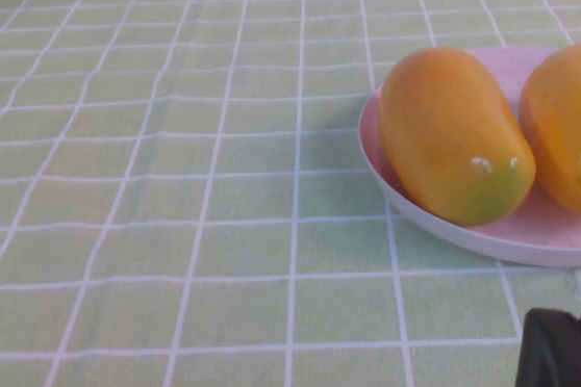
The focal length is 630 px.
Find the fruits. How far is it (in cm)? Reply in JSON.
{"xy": [453, 136], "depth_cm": 27.6}
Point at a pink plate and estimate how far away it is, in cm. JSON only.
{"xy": [541, 239], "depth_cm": 29.9}
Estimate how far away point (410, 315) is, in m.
0.27
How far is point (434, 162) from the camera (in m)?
0.28
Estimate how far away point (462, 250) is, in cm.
29.8
